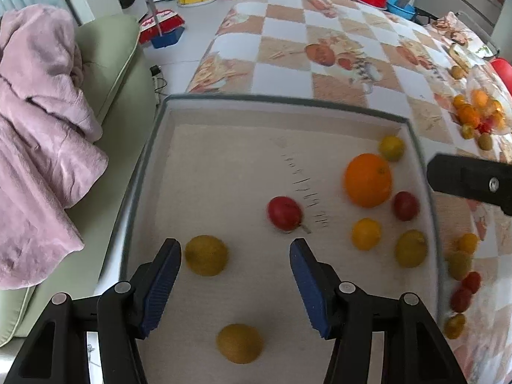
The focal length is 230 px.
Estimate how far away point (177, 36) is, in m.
1.211
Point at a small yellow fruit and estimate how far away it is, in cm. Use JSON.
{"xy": [391, 148], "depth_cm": 15.9}
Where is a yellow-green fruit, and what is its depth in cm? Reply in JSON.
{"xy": [206, 255], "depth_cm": 12.4}
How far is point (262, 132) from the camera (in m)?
0.183
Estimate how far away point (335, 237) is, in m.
0.145
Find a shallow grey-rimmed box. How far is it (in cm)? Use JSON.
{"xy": [270, 102], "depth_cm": 16.1}
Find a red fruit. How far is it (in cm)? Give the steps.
Location: (284, 213)
Edge pixels: (272, 224), (297, 202)
Span in the image = √((297 - 272)² + (224 - 202)²) = 33 px
Real span ≈ 2.1 cm
Distance = focal length · real span / span in the image = 230 · 2.1 / 33 = 14.6 cm
